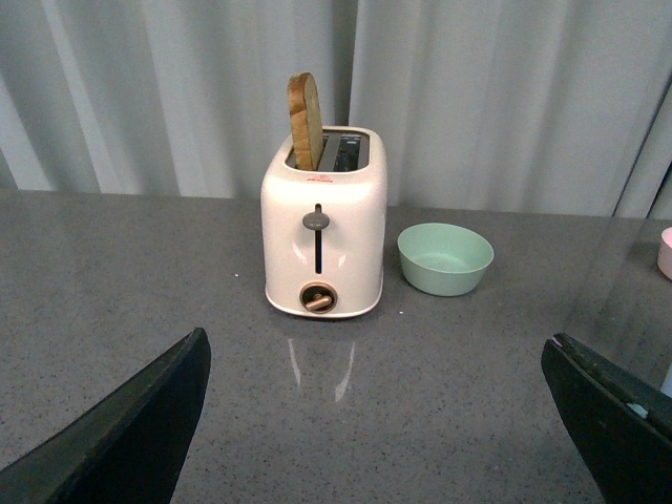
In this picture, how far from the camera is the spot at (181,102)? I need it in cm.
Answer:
66.0 cm
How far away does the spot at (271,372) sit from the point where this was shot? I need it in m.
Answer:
0.410 m
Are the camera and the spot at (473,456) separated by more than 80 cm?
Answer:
No
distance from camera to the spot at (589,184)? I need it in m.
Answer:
0.691 m
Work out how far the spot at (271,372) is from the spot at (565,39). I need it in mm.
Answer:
595 mm
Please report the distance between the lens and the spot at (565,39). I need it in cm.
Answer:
58.3 cm
